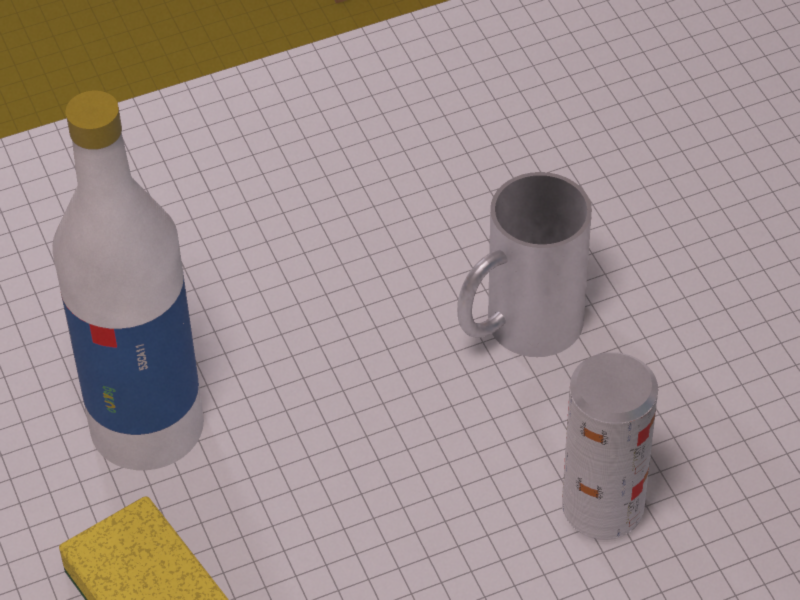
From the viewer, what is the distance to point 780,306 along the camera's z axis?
1574 mm

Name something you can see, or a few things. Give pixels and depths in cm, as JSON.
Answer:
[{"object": "mug", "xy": [529, 273], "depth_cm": 148.2}]

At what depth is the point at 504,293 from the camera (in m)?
1.512

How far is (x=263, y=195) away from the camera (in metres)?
1.647

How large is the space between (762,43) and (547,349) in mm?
347

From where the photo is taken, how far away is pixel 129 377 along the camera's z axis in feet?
4.651

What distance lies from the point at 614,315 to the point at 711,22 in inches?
11.89

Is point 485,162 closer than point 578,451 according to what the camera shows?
No

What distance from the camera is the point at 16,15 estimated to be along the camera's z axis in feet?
9.232

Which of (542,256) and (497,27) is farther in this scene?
(497,27)

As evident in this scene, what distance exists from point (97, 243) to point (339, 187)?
34.4 centimetres

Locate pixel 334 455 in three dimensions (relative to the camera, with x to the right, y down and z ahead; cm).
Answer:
(-4.3, 10.2, 150.1)

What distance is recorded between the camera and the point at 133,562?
4.645ft

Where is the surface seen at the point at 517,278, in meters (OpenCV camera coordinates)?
(0.077, -0.014, 1.491)

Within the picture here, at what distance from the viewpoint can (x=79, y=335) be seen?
1.402 meters

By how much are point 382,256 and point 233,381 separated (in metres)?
0.148

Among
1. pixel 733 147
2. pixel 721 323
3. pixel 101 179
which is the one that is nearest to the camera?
pixel 101 179

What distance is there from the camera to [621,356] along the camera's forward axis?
1.380 metres
